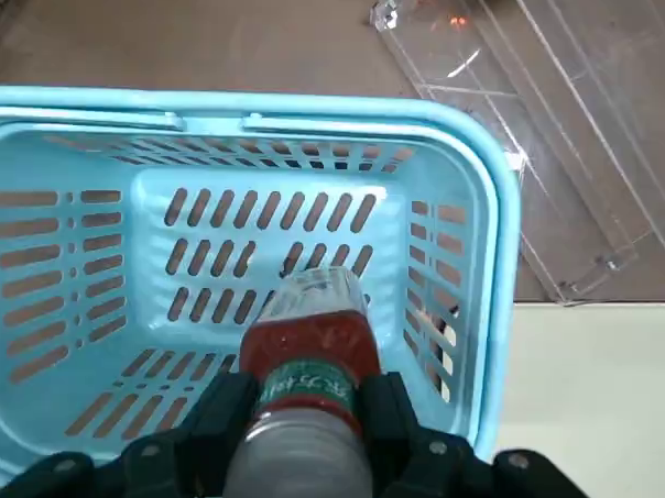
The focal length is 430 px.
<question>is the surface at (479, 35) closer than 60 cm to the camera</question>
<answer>yes</answer>
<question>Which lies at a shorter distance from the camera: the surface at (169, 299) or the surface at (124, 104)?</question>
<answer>the surface at (124, 104)</answer>
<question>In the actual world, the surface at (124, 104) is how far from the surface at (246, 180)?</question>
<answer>18.0 cm</answer>
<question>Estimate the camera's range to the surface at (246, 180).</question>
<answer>39.5 cm</answer>
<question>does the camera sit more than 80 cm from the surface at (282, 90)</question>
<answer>no</answer>
